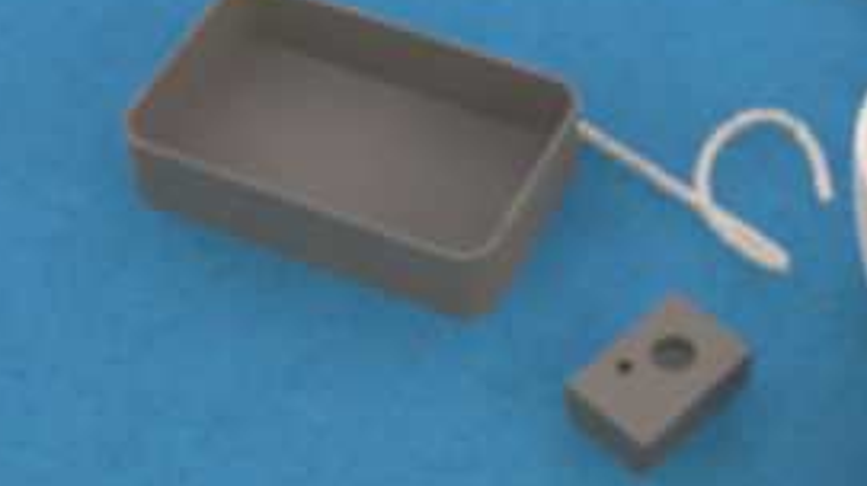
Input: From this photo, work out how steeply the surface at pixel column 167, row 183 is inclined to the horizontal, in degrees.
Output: 90
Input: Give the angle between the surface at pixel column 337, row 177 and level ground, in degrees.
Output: 0
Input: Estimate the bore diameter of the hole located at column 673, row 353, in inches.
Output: 0.7
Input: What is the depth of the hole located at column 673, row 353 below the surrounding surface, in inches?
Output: 0.3
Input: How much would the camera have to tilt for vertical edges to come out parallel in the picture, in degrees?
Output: 51
